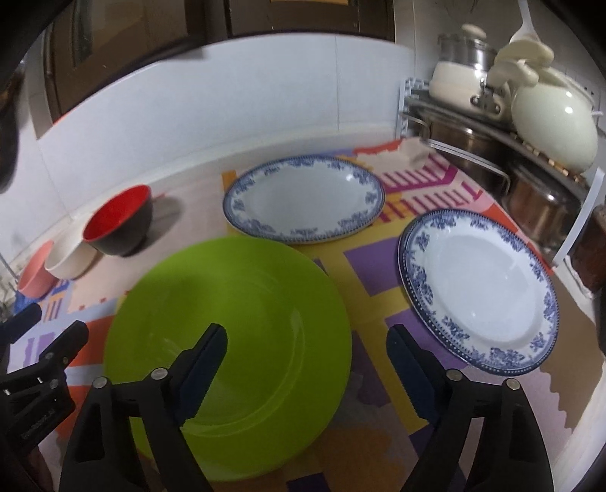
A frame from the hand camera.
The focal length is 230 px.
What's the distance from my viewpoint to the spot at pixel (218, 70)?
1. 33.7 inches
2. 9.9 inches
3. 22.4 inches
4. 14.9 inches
2
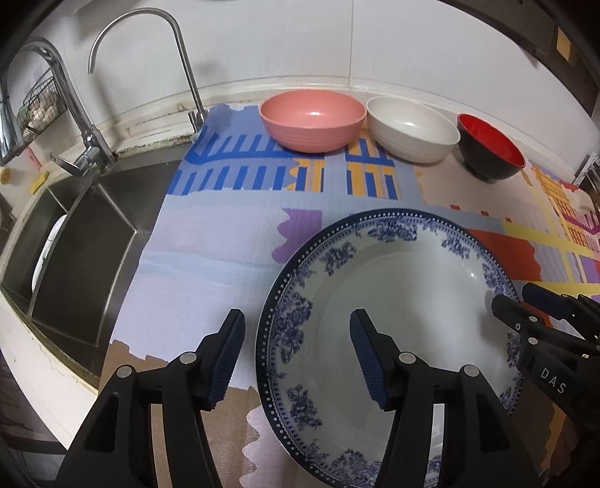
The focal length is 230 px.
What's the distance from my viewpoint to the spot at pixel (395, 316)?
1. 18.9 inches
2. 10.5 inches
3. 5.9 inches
3
